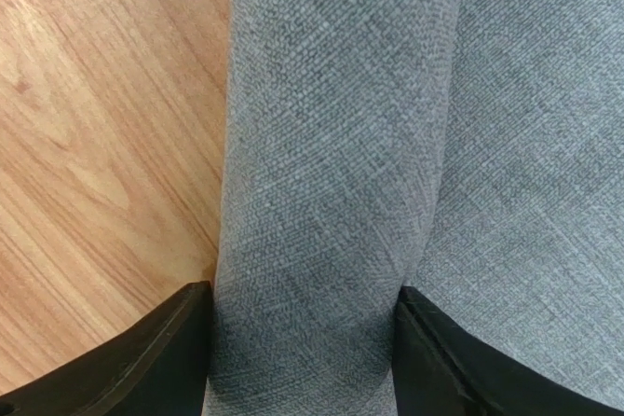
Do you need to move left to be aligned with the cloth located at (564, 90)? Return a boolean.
False
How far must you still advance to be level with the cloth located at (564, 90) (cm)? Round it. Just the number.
3
